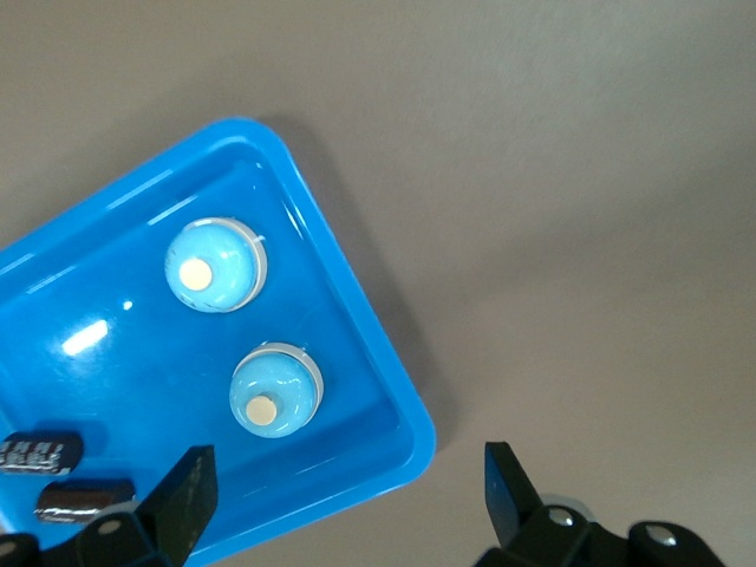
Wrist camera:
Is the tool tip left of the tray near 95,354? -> no
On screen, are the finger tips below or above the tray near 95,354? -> The finger tips appear below the tray near 95,354 in the picture.
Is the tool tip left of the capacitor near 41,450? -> no
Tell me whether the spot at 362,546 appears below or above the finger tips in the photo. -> The spot at 362,546 appears below the finger tips in the photo.
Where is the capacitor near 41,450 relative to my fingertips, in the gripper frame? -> Move the gripper 0.236 m left, 0.081 m down and 0.162 m forward.
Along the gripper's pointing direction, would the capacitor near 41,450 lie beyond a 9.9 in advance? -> no
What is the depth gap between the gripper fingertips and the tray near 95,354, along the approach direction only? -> The tray near 95,354: 0.179 m.
